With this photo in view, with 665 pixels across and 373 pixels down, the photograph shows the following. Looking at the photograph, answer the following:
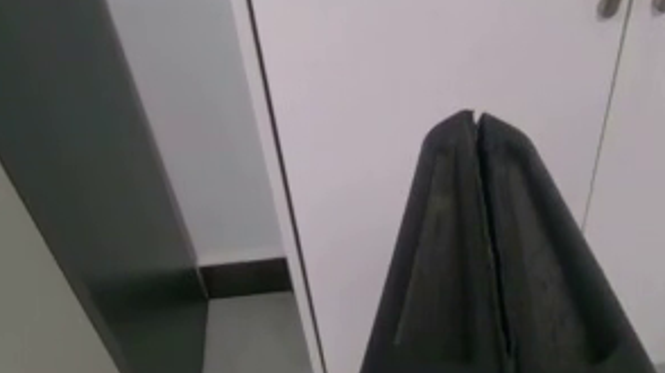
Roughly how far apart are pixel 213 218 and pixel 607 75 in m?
0.638

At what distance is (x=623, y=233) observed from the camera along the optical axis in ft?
2.141

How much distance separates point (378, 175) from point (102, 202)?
29.1cm

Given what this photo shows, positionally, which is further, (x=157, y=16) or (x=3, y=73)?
(x=157, y=16)

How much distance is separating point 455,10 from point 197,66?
1.438ft

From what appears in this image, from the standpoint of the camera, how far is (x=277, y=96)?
1.643 feet

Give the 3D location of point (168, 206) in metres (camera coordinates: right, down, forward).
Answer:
(-0.200, 0.025, 0.954)

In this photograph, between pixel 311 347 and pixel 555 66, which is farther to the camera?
pixel 311 347

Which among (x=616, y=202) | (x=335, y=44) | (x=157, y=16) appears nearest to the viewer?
(x=335, y=44)

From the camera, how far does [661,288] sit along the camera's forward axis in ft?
2.359

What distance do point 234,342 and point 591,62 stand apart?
714mm

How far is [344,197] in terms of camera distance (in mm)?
584

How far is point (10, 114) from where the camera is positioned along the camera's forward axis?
55.0cm

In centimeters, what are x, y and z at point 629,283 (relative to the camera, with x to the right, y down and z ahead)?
(29.1, 9.6, 70.7)

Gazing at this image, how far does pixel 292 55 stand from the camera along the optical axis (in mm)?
479

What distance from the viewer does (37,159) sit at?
1.928ft

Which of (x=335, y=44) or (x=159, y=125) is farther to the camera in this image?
(x=159, y=125)

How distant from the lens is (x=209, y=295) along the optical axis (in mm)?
1125

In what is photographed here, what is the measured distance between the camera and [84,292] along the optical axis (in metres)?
0.656

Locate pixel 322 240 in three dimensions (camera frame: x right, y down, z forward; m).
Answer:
(-0.007, 0.044, 0.620)

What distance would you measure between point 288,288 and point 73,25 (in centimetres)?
54.0

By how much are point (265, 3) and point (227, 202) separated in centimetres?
58.5

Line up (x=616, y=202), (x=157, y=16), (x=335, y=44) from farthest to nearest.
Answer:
(x=157, y=16)
(x=616, y=202)
(x=335, y=44)
